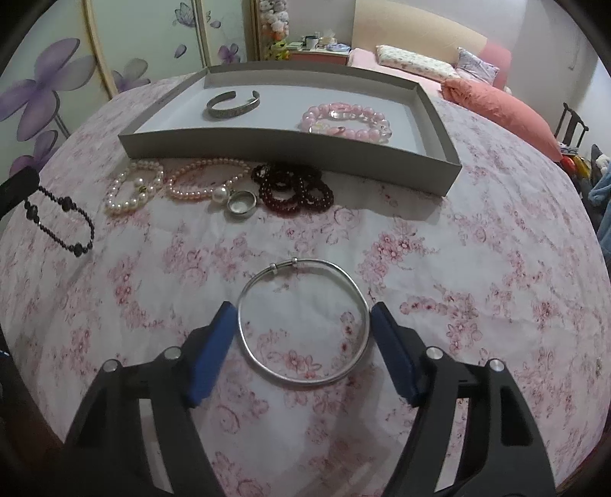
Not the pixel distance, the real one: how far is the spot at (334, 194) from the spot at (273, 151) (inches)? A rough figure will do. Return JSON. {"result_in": 2}
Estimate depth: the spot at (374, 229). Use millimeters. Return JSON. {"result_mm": 149}
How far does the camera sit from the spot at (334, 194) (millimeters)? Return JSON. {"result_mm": 163}
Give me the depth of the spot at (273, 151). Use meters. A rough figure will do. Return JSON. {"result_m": 0.17}
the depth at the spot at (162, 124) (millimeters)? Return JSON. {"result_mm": 226}
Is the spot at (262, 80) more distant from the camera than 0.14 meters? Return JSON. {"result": true}
